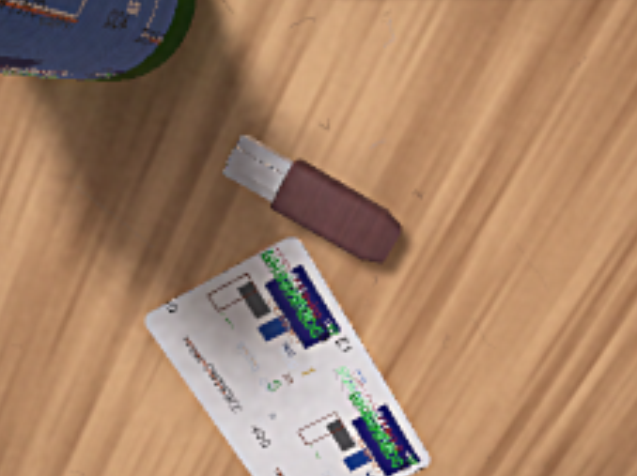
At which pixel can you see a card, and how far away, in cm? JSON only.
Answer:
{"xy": [288, 384], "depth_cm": 21.5}

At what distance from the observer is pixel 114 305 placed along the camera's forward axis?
8.59 inches

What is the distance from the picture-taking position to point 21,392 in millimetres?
227

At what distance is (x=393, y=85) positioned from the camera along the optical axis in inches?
7.72

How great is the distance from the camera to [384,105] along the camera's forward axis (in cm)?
19.7

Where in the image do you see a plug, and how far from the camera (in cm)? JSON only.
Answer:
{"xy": [314, 201], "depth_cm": 19.2}

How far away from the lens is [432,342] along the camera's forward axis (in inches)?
8.17

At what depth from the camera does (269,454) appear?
22.0cm

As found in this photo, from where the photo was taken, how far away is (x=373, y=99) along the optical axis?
19.7cm

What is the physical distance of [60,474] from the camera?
0.759ft
